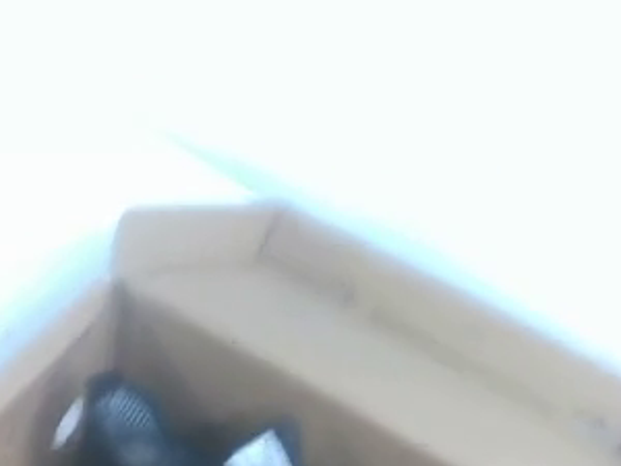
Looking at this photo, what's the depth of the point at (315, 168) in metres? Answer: 0.916 metres.
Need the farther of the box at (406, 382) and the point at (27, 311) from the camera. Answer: The point at (27, 311).
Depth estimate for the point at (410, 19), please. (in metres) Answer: 0.797 metres.
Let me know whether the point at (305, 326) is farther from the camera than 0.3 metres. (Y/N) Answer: Y.
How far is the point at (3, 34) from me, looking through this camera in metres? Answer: 1.053 metres.
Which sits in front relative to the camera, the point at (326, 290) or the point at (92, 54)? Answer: The point at (326, 290).
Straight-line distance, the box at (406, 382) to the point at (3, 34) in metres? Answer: 0.520 metres.
